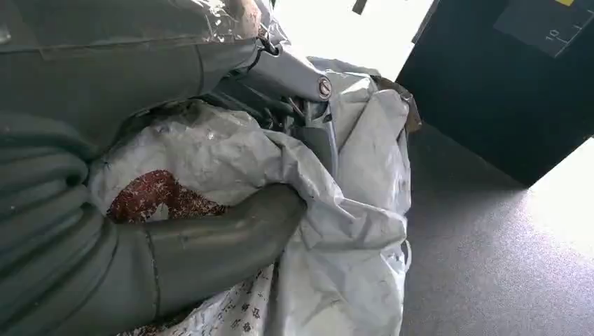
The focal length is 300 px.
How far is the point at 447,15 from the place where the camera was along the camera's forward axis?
236 mm

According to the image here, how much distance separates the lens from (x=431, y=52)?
0.833ft

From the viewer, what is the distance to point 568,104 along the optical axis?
21.0 cm

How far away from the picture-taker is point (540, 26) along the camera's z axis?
0.201m

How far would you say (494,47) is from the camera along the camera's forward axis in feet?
0.735

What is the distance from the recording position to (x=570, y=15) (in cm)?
19.0

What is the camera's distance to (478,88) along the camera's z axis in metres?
0.243

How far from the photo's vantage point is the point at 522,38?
0.210 metres
